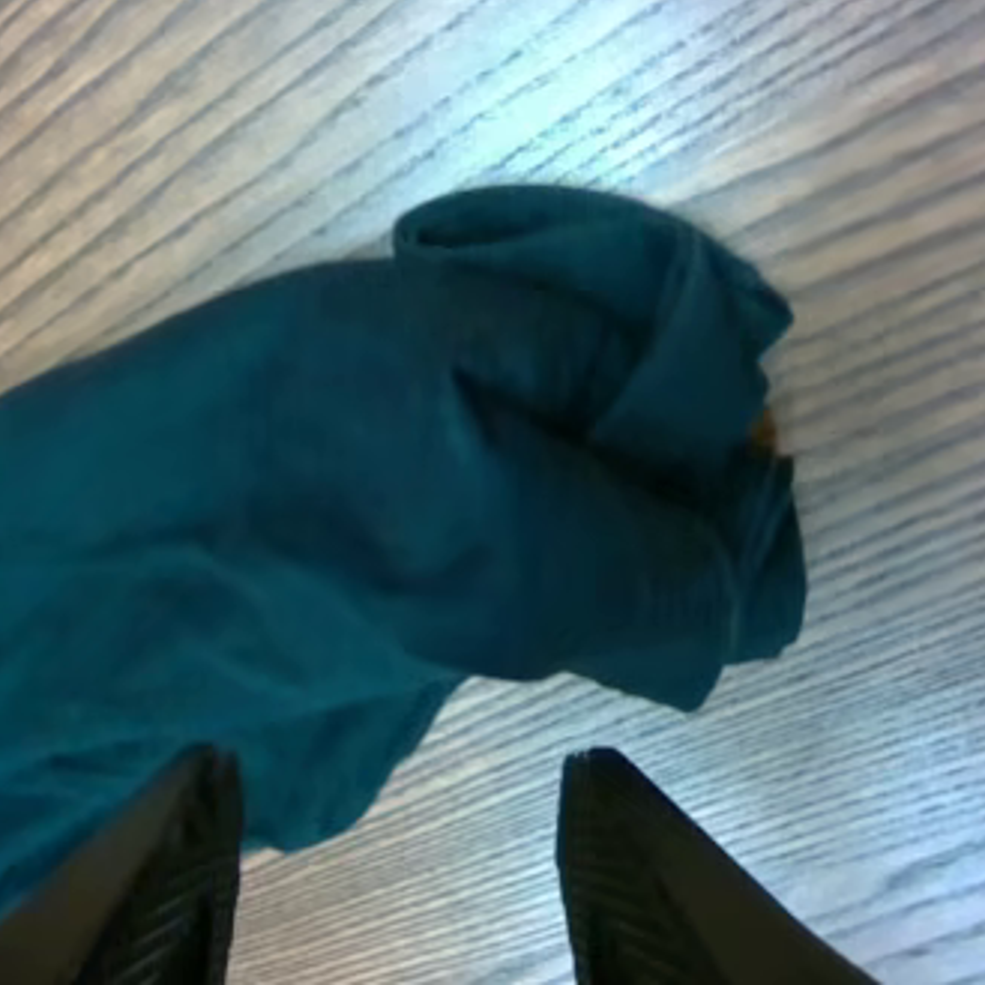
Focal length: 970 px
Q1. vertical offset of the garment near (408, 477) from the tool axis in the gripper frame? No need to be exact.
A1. 3 centimeters down

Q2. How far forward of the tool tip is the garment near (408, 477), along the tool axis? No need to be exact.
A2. 13 centimeters

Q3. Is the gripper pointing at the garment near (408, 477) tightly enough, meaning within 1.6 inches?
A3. Yes

